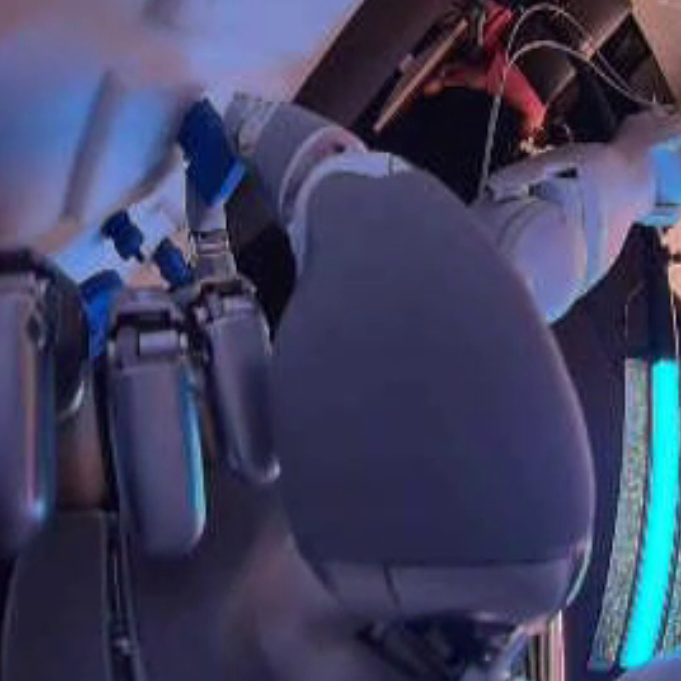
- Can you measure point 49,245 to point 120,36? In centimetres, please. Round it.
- Roughly 7cm.
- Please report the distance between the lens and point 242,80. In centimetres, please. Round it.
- Roughly 12cm.
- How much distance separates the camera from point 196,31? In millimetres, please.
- Roughly 77mm.
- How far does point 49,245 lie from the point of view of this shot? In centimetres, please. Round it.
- Roughly 9cm.
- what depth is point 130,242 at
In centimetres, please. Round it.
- Roughly 13cm.
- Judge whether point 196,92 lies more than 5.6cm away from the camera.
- Yes.
